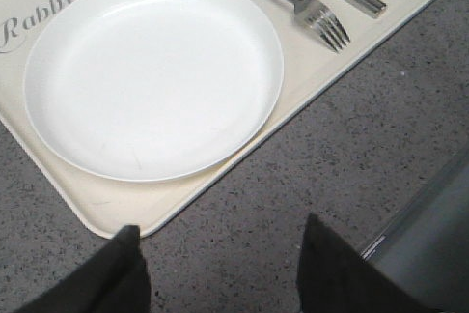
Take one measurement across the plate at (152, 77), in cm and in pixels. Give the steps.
Actual size ≈ 18.2 cm
Edges: (24, 77), (282, 77)
Size in pixels = 282 - 24 = 258 px
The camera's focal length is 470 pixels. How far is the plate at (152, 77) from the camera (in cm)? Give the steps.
Depth = focal length * actual size / size in pixels = 470 * 18.2 / 258 = 33.2 cm
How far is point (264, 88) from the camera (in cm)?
33.6
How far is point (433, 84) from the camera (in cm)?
34.3
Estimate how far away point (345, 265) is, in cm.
9.5
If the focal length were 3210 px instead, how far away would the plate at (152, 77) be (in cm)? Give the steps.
Depth = focal length * actual size / size in pixels = 3210 * 18.2 / 258 = 226.4 cm
